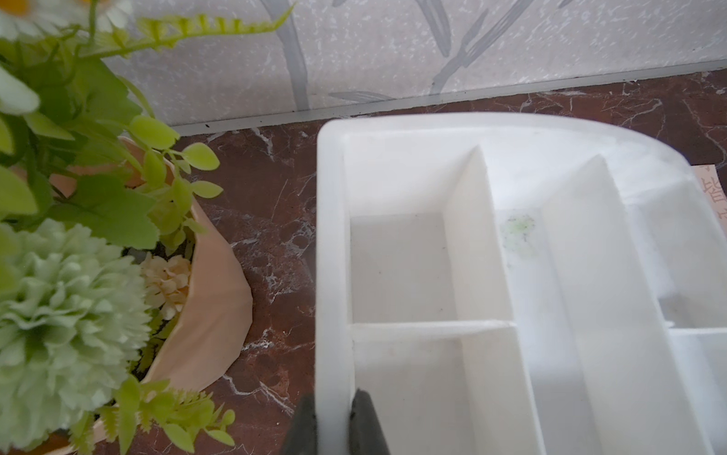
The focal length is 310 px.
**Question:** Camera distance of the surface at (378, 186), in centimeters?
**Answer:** 15.7 cm

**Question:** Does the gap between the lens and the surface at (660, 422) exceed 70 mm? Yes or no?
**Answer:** Yes

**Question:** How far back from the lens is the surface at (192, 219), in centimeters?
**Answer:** 17.4 cm

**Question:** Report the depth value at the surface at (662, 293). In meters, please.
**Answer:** 0.158 m

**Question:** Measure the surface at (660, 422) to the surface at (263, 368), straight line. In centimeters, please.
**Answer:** 30.8 cm

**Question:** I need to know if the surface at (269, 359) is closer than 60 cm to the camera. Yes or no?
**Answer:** Yes

